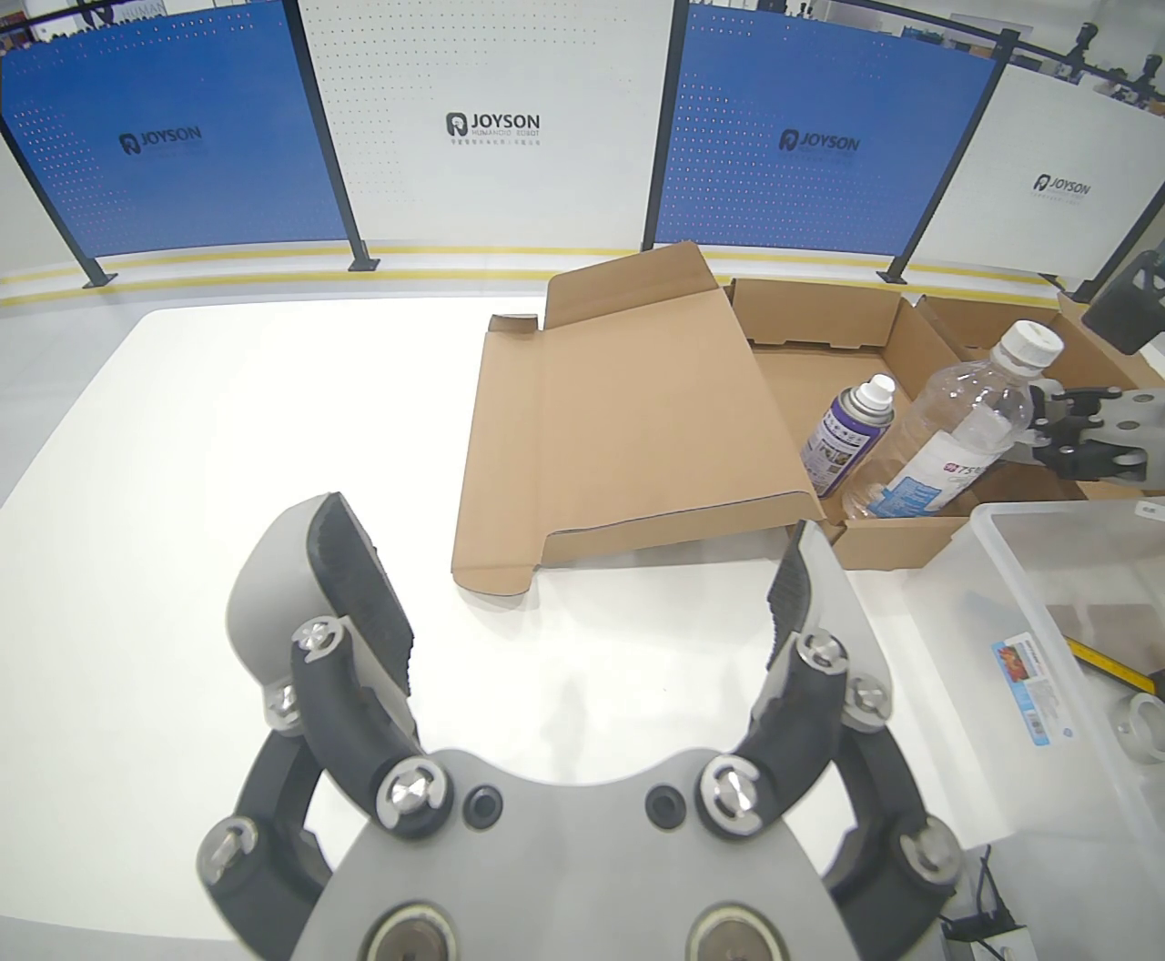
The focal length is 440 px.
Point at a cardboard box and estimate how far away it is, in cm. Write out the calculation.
Pixel: (629, 425)
Edge pixels: (468, 451), (761, 378)
Size in the image = √((761 - 468)² + (451 - 378)²) = 302 px
Actual size ≈ 26.7 cm
Depth = focal length × actual size / size in the image = 440 × 26.7 / 302 = 38.9 cm
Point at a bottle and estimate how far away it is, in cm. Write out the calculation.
Pixel: (972, 409)
Edge pixels: (920, 393), (990, 463)
Size in the image = √((990 - 920)² + (463 - 393)²) = 99 px
Actual size ≈ 6.5 cm
Depth = focal length × actual size / size in the image = 440 × 6.5 / 99 = 28.9 cm
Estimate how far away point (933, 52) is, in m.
1.52
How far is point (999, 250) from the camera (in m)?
2.22
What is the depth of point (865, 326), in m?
0.49
